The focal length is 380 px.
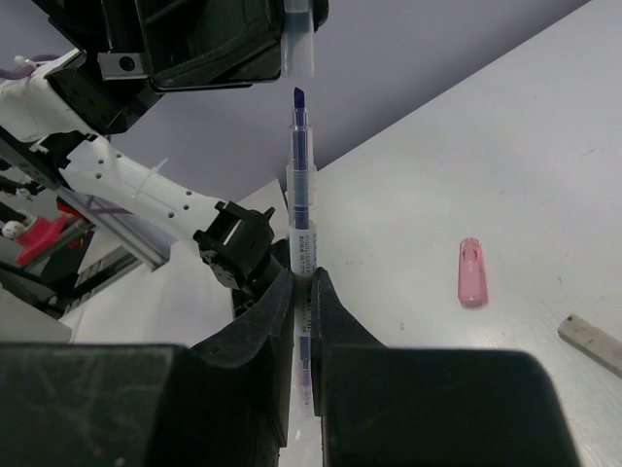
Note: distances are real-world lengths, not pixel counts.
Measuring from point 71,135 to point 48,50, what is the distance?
23.4cm

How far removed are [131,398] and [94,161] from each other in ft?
1.63

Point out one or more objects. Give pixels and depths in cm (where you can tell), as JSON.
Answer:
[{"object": "clear cap", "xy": [300, 45]}, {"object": "slim pen", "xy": [302, 209], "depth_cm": 13.0}]

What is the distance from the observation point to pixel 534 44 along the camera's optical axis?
65.2 cm

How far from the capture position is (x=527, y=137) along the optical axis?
1.677ft

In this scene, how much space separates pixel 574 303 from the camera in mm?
342

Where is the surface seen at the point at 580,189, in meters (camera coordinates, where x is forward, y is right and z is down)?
(0.418, 0.289, -0.046)

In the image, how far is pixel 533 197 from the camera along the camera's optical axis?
0.44 m

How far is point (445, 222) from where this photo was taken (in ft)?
1.59

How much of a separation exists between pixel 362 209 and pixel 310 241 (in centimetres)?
45.6

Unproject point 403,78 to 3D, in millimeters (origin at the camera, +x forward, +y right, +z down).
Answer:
(714, 158, -286)

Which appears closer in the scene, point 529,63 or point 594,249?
point 594,249

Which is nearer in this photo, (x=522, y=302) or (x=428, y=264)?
(x=522, y=302)

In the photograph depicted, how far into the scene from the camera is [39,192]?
1.17 metres

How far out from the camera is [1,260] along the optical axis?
5.418 ft

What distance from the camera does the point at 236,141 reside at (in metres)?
0.71

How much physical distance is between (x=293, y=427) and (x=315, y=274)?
5.5 centimetres

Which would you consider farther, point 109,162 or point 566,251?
point 109,162
